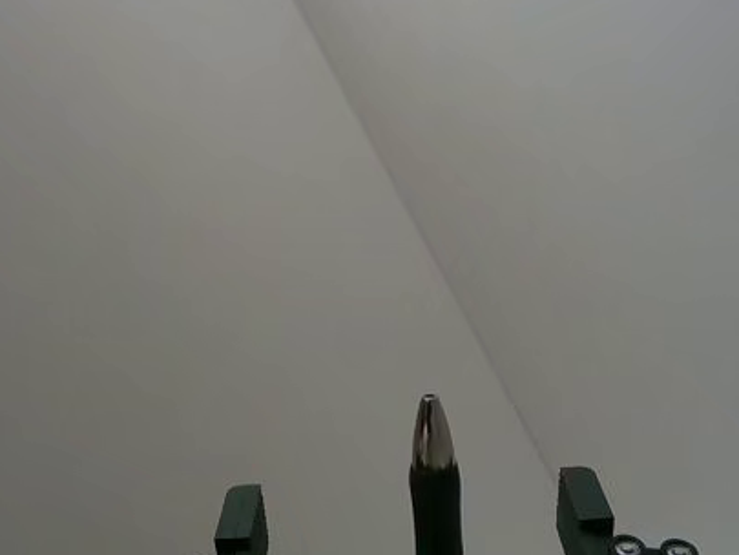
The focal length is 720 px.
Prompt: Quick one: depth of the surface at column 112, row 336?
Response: About 24.6 in.

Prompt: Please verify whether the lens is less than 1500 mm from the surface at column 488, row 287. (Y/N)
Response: Y.

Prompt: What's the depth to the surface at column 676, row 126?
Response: About 15.1 in.

